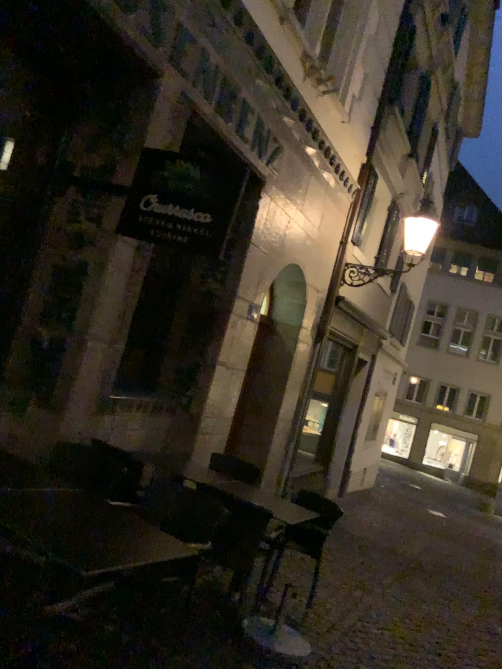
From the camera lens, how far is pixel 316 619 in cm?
399

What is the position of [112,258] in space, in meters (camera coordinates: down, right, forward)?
(-0.46, -0.93, 3.73)

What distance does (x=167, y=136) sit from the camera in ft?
12.9

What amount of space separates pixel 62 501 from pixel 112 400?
86.9 inches

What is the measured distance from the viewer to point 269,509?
3.86 metres

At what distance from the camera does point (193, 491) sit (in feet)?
10.3

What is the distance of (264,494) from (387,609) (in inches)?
62.0

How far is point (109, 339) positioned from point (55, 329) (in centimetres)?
38

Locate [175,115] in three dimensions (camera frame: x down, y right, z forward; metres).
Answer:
(-1.53, -0.54, 3.98)

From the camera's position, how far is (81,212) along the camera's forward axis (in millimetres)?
3789

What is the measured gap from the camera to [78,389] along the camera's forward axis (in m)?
3.76

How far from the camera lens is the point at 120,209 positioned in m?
3.56

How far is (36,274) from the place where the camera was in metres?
3.79

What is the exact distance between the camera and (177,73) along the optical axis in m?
3.95

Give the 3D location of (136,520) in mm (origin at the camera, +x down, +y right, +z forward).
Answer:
(825, -488, 2361)
